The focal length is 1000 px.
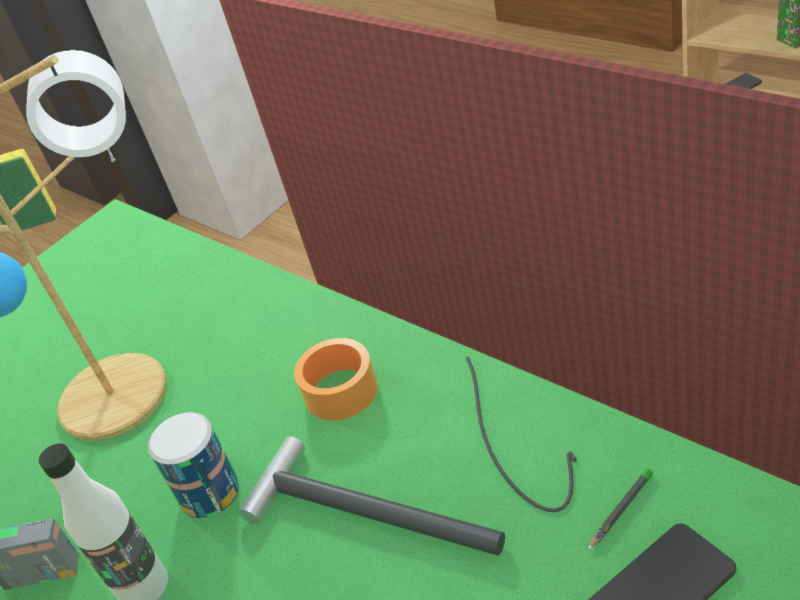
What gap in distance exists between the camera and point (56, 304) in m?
1.23

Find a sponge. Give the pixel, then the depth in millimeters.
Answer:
(20,186), 1192 millimeters

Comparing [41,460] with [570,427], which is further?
[570,427]

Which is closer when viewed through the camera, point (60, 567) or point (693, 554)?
point (693, 554)

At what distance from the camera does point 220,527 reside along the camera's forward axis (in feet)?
3.77

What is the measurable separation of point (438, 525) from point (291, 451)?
21.6 centimetres

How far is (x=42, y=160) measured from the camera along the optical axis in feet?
11.22

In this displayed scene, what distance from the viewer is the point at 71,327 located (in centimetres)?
125.1

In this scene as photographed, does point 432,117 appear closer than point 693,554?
No

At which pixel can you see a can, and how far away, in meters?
(194,465), 1.101 meters

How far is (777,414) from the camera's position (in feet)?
5.00

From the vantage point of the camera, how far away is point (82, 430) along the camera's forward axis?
1.29 meters

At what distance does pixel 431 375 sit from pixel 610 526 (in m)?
0.32

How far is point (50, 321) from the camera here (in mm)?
1503

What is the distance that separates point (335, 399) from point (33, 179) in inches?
17.62

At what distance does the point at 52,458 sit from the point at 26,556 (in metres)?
0.22

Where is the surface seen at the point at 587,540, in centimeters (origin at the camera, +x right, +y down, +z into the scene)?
(19.6, 25.1, 103.8)

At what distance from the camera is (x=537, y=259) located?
1661mm

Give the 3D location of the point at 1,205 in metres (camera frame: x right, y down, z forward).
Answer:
(-0.450, -0.107, 1.125)
